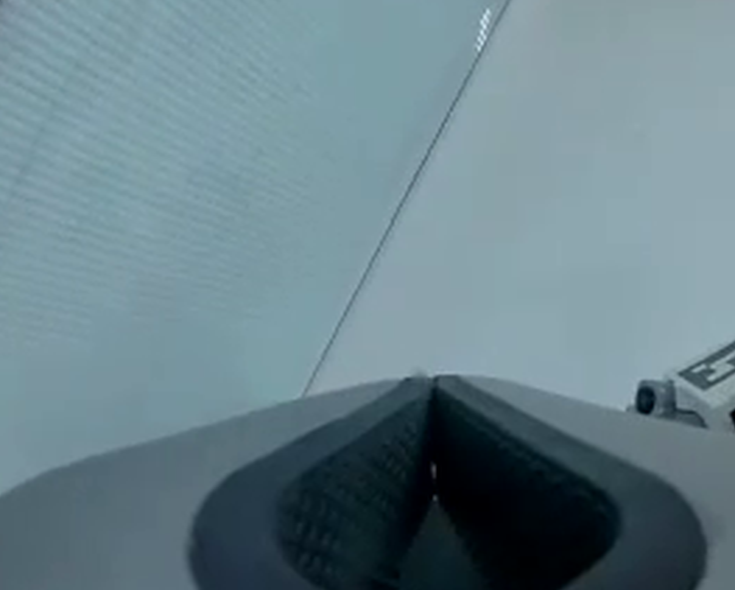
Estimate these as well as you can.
**what depth is the point at (x=409, y=253) at
[A] 96.9 in
[B] 175.8 in
[C] 53.4 in**
[C]

**what is distance of the point at (x=236, y=253) to the camera
[A] 38.9 in
[B] 71.3 in**
[A]

**Which sits closer to the camera, the point at (x=364, y=26) or the point at (x=448, y=328), in this frame?
[A] the point at (x=364, y=26)
[B] the point at (x=448, y=328)**
[A]

**Which is nearer to us in this shot, the point at (x=121, y=359) or the point at (x=300, y=364)?
[A] the point at (x=300, y=364)
[B] the point at (x=121, y=359)**
[B]

**Depth to the point at (x=222, y=250), please.
[A] 65.4 in
[B] 37.7 in**
[B]

